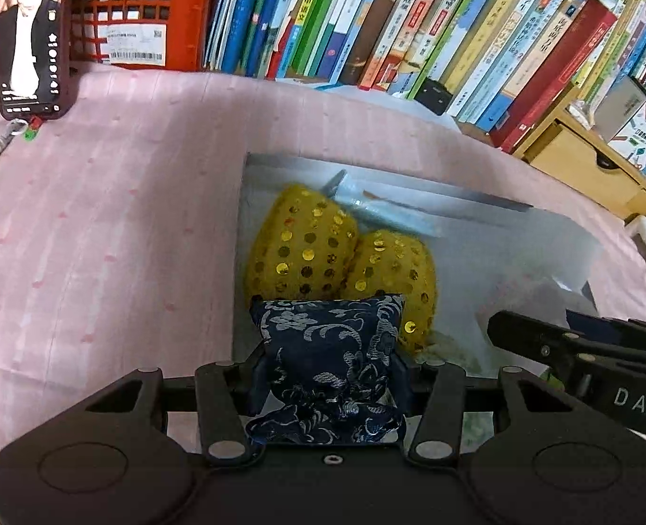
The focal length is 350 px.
Q1. The dark blue floral pouch — depth? I need it in cm. Just the number.
A1. 13.0

Q2. distance camera point (467, 209)
I need it in cm. Just the number.
A2. 26.1

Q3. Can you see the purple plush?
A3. No.

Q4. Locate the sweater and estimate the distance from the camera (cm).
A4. Sweater not visible.

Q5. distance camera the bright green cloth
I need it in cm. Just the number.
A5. No bright green cloth in view.

